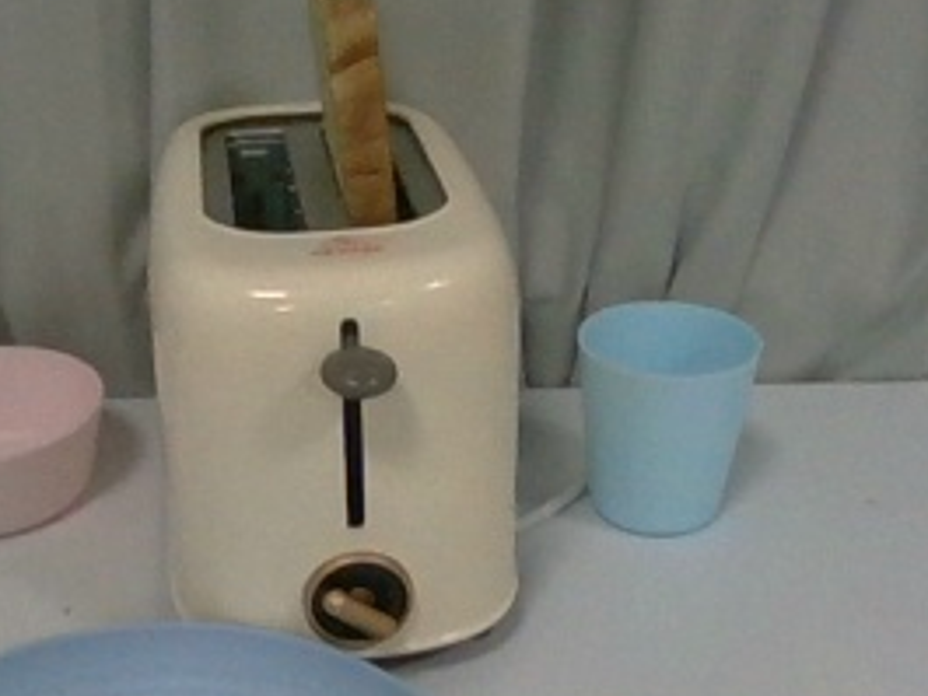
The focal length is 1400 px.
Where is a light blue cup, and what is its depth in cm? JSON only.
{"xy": [667, 487], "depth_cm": 59.2}
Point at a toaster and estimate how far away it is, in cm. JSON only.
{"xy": [334, 358], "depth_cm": 44.8}
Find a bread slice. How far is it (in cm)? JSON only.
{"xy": [341, 8], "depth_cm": 49.7}
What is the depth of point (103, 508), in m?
0.639
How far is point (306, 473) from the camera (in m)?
0.479
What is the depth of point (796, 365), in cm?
71.7
